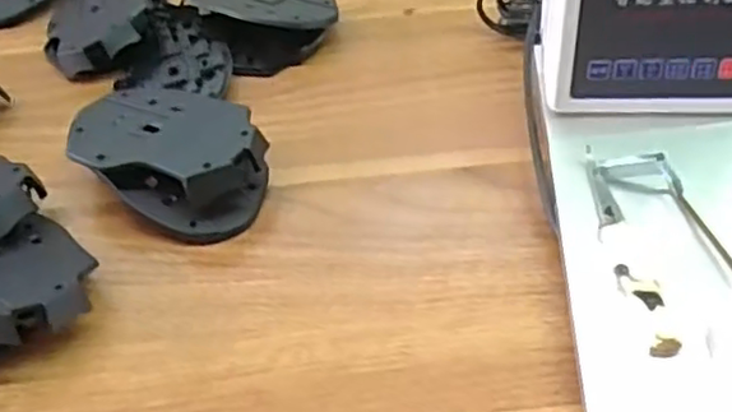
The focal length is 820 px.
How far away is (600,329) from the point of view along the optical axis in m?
0.329

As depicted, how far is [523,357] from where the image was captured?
0.354 meters

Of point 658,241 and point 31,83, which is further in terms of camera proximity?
point 31,83

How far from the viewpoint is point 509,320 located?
0.368m

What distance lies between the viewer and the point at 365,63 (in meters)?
0.541

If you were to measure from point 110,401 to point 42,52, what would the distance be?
305 millimetres

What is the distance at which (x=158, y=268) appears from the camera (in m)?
0.407

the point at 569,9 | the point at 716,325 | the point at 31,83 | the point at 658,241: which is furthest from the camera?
the point at 31,83

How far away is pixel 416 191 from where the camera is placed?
43.3 centimetres

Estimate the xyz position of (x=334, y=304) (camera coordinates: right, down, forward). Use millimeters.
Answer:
(-14, 45, 382)

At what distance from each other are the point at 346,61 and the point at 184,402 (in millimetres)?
274

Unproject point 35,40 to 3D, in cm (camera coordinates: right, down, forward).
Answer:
(-23.2, -11.6, 57.2)

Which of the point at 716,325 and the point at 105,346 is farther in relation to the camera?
the point at 105,346

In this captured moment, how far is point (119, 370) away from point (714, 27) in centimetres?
32.1

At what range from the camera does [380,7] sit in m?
0.590

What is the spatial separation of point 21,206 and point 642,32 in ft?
1.052

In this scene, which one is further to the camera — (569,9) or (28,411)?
(569,9)

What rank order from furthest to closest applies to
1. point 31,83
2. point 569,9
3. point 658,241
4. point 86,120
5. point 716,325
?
point 31,83
point 86,120
point 569,9
point 658,241
point 716,325

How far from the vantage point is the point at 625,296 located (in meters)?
0.336

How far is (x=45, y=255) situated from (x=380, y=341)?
0.169 metres

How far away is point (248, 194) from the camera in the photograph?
43.2 cm

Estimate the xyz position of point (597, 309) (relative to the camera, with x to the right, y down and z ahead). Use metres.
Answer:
(0.094, 0.042, 0.336)

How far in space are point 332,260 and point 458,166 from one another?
3.76 inches
